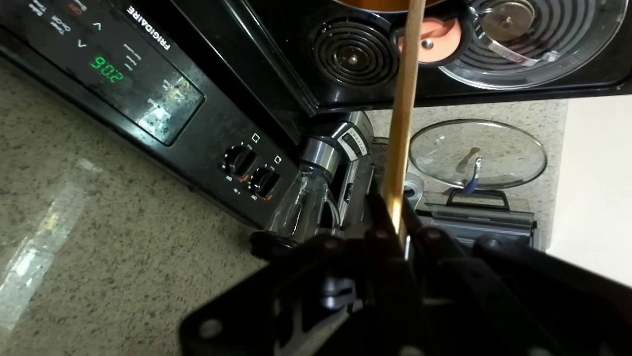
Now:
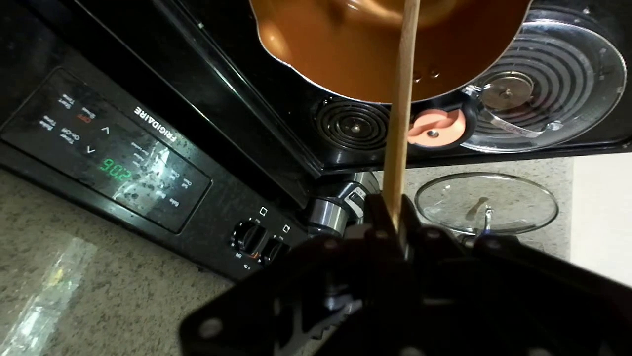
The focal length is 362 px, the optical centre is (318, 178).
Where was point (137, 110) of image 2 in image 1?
[130, 9]
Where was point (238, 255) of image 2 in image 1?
[228, 178]
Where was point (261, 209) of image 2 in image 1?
[254, 136]
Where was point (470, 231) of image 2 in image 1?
[459, 184]
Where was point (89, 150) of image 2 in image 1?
[80, 44]
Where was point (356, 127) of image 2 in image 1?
[354, 58]
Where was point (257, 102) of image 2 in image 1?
[254, 25]
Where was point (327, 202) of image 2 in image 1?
[320, 142]
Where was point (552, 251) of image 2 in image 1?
[537, 210]
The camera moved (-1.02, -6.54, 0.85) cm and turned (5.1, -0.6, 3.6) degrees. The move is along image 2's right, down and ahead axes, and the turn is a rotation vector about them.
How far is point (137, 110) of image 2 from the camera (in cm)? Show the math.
Match in image 1: (130, 9)
Lens distortion: small
Without the rotation = (130, 9) rotated by (-5.1, 0.6, -3.6) degrees = (132, 59)
Parallax in y = 59 - 110 = -51 px
Pixels from centre = 59 - 178 = -119 px
Depth = (focal length × move down - pixels from centre × move ahead) / parallax = (362 × (-6.54) - (-119) × 0.85) / (-51) = (-2367.48 - (-101.15)) / (-51) = -2266.33 / (-51) = 44.4 cm
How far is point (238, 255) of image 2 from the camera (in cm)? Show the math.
Match in image 1: (228, 178)
Lens distortion: small
Without the rotation = (228, 178) rotated by (-5.1, 0.6, -3.6) degrees = (233, 216)
Parallax in y = 216 - 255 = -39 px
Pixels from centre = 216 - 178 = 38 px
Depth = (focal length × move down - pixels from centre × move ahead) / parallax = (362 × (-6.54) - 38 × 0.85) / (-39) = (-2367.48 - 32.3) / (-39) = -2399.78 / (-39) = 61.5 cm
